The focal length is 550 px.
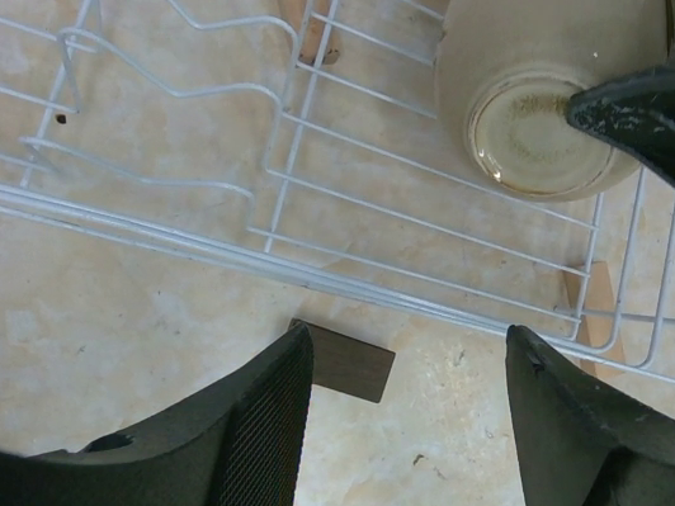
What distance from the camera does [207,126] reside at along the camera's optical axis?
0.31 meters

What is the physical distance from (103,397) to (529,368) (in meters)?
0.24

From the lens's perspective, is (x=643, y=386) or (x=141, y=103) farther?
(x=643, y=386)

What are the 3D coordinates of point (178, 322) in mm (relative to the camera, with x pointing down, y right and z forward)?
(36, -81, 296)

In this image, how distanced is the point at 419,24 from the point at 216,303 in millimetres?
207

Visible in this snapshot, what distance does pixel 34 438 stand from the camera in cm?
27.8

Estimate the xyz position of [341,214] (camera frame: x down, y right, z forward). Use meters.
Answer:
(-0.022, 0.004, 0.319)

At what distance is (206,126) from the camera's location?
307mm

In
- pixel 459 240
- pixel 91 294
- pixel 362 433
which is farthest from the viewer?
pixel 459 240

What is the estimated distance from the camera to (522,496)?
1.072 feet

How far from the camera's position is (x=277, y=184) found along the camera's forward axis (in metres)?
0.31

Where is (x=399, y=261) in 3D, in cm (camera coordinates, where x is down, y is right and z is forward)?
(0.5, 3.7, 32.4)

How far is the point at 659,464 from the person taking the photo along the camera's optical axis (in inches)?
2.20

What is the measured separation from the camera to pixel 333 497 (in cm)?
30.3

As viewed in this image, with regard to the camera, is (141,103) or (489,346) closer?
(141,103)

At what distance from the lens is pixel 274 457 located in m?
0.11

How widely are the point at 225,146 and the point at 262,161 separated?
0.02m

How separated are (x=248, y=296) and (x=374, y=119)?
0.13m

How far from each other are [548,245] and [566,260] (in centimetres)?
1.7

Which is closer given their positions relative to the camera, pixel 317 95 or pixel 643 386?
pixel 317 95

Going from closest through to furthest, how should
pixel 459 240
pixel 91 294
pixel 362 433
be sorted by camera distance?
pixel 91 294 < pixel 362 433 < pixel 459 240

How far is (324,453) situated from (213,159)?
17.2 cm

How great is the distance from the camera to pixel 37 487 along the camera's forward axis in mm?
45
